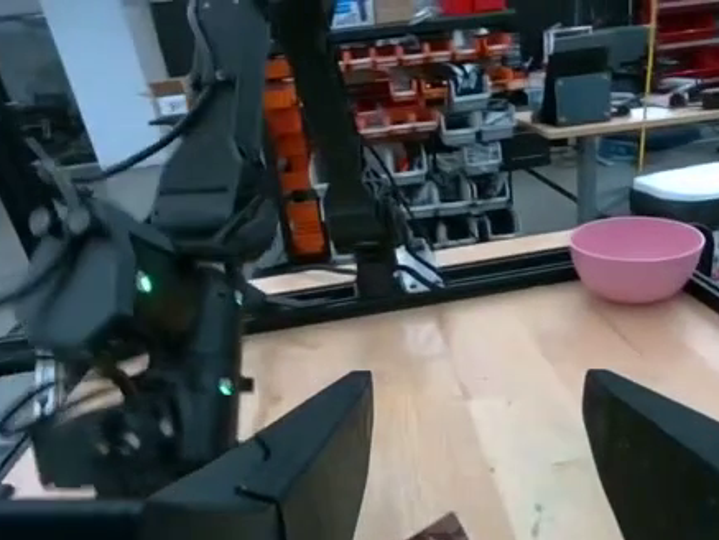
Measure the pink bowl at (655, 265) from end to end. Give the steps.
True size ≈ 13.2 cm
Edge pixels: (573, 259), (698, 259)
Size in the image = 698 − 573 = 125 px
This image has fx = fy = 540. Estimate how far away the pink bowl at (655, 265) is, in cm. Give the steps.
Depth = focal length × true size / size in the image = 540 × 13.2 / 125 = 57.0 cm
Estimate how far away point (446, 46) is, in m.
2.04
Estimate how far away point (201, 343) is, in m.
0.31
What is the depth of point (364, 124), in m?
2.18
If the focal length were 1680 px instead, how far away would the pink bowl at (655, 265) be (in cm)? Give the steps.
Depth = focal length × true size / size in the image = 1680 × 13.2 / 125 = 177.4 cm
